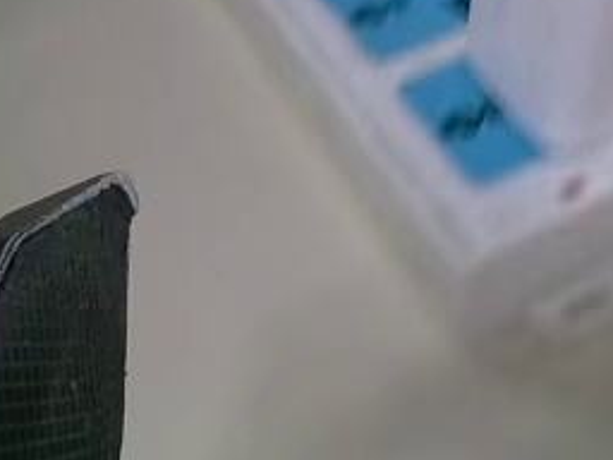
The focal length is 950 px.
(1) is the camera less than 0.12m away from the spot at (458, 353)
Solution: No.
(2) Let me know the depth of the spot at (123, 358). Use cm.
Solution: Around 9.8cm.
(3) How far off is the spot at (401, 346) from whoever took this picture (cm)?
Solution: Around 20.2cm.
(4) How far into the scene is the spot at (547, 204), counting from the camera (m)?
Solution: Around 0.179m.
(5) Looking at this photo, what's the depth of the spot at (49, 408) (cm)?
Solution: Around 7.8cm.
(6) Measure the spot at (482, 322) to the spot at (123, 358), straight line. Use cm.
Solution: Around 10.8cm.
